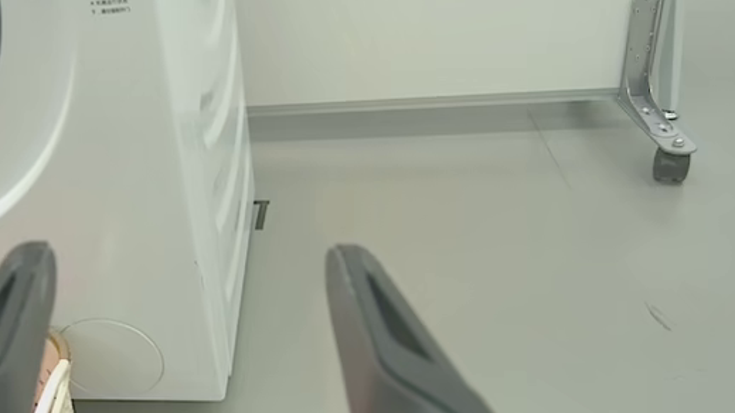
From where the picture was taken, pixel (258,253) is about 0.95 meters away.
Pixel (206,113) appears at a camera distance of 0.65 meters.
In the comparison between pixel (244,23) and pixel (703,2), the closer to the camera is pixel (244,23).
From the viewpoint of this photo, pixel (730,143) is 1.20 meters away.
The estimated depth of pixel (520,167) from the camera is 1.15 meters.
